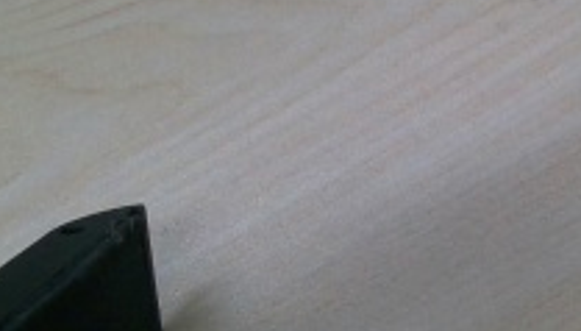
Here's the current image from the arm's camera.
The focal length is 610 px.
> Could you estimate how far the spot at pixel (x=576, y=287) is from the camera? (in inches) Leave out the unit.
4
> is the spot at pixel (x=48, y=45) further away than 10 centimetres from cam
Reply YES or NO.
YES
